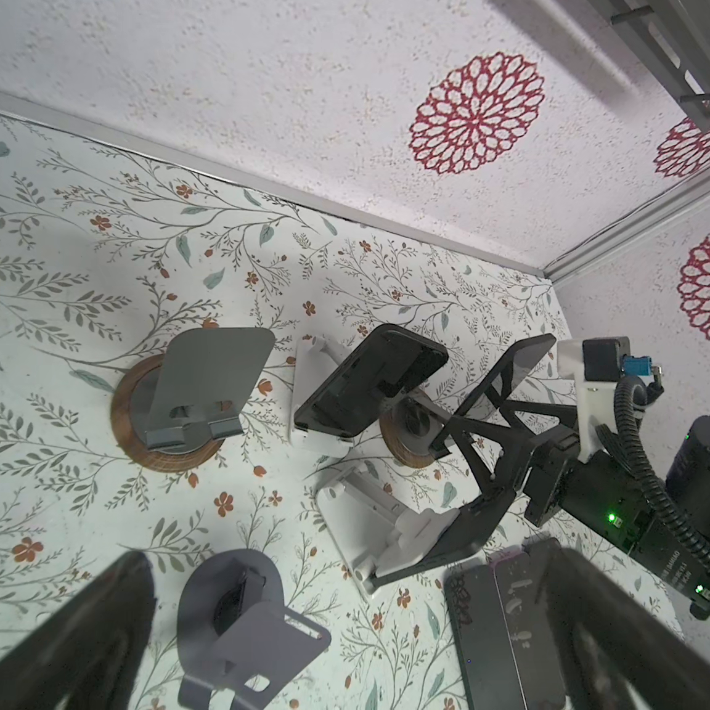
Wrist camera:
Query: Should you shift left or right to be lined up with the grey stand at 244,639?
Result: Left
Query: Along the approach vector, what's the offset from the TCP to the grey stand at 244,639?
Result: 3.4 in
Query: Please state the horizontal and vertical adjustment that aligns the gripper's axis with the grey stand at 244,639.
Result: 2.6 in left, then 7.0 in down
